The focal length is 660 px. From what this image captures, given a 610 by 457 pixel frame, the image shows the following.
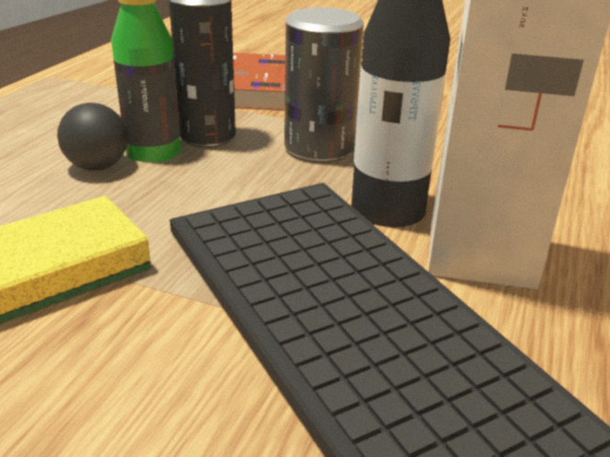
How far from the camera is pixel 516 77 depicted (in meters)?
0.370

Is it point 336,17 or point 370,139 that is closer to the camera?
point 370,139

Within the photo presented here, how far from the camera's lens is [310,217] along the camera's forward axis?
1.573 feet

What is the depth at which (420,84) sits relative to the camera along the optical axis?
1.457 ft

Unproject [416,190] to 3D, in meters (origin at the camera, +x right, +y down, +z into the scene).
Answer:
(0.083, -0.028, 0.491)

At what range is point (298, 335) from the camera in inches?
14.58

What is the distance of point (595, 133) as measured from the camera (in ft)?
2.189

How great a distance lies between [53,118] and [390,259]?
0.402 meters

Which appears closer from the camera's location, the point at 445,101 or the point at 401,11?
the point at 401,11

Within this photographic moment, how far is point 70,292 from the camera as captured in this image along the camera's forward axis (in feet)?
1.368

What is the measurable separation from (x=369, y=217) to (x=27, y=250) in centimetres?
24.1

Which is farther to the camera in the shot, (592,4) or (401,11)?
(401,11)

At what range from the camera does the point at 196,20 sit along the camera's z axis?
54.7 cm

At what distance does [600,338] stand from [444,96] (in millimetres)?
407

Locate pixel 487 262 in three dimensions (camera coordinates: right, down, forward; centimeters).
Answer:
(12.1, 2.3, 43.7)

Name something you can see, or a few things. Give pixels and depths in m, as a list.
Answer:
- can (321, 82): 0.550 m
- ball (92, 136): 0.532 m
- sponge (48, 258): 0.411 m
- keyboard (378, 338): 0.370 m

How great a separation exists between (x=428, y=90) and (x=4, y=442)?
32.9 centimetres

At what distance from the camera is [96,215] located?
1.496ft
